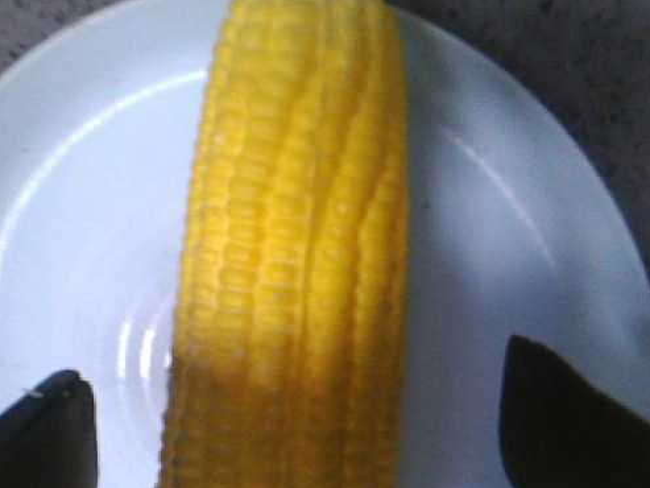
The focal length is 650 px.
### Is the plate at (x=34, y=264) situated within 53 mm of the tips of the gripper's fingers, straight-line?
no

### The corn is the target. Which way does the plate at (x=34, y=264) have to move in the image to reach it, right or left?
right

### Going by the picture alone, is the corn up or down from the plate at (x=34, y=264)? One word.
down

### To be at the plate at (x=34, y=264), must the corn go farther from the camera or closer to it?
farther

